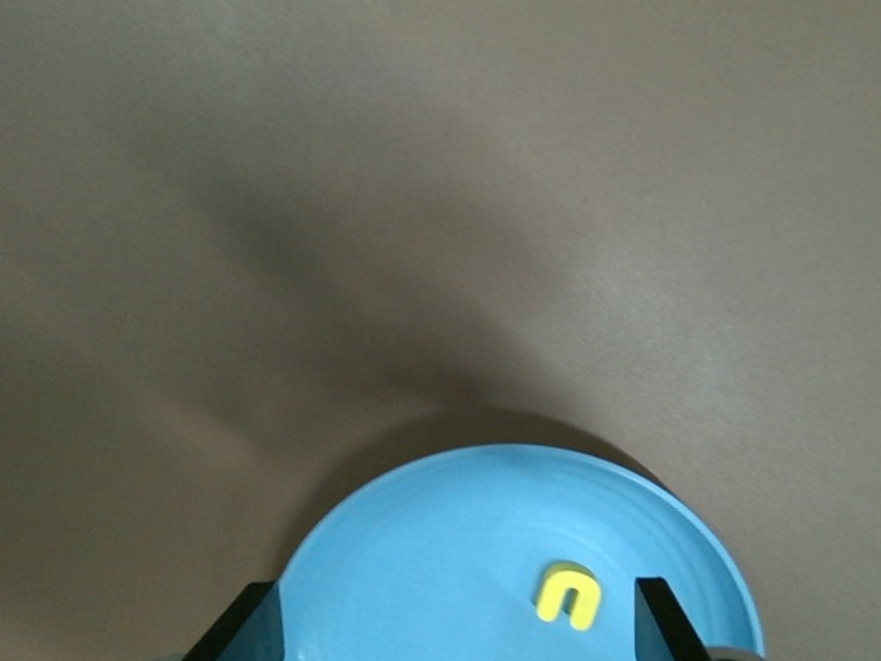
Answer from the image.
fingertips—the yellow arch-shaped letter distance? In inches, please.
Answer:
3.5 inches
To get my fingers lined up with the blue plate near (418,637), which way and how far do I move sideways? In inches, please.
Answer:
left 0.9 inches
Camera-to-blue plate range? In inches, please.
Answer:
9.9 inches
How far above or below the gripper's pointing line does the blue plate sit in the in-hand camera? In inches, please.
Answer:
down 2.5 inches
